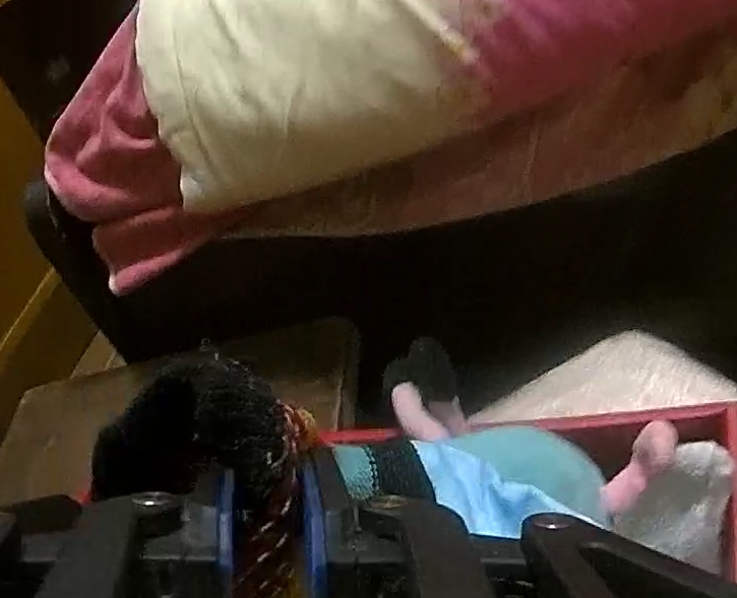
1. I need to know: is the spot at pixel (331, 342) over 30 in from the camera? Return a boolean.
false
2. The blue soft toy at (510, 472) is how far from the spot at pixel (22, 159) in inches?
34.2
3. Who's closer to the camera, the white plush at (676, 496) or the spot at pixel (22, 159)?
white plush at (676, 496)
4. Distance, the white plush at (676, 496) to the pink toy limb at (646, 455) in inches?
1.3
5. For my depth test, please say which of the spot at pixel (237, 45) and the pink toy limb at (646, 455) is the farther object.
spot at pixel (237, 45)
6. Which is the closer of the two, the blue soft toy at (510, 472) or the spot at pixel (529, 358)?
blue soft toy at (510, 472)
7. What's the distance to the red box at (736, 496) from the camera position in inches?
8.5
8. I'd like the distance from the camera to the spot at pixel (71, 179). [inches]
18.3
